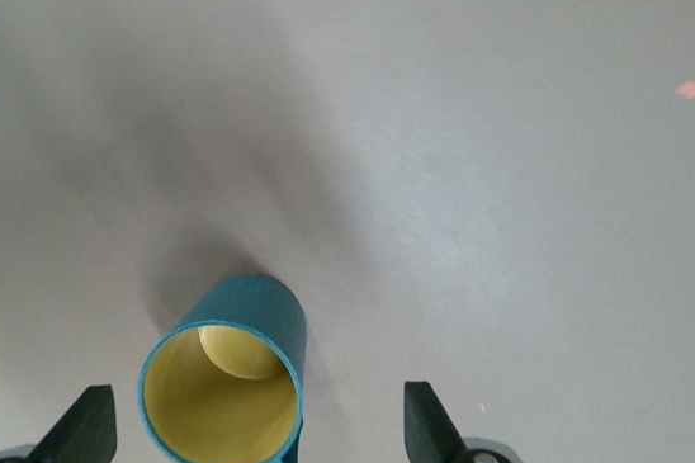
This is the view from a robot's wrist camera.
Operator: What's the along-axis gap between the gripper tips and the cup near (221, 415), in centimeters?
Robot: The cup near (221, 415) is 10.4 centimeters ahead.
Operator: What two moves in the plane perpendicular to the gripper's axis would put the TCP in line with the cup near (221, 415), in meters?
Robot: The in-plane displacement from the gripper axis to the cup near (221, 415) amounts to 0.028 meters to the left and 0.067 meters down.
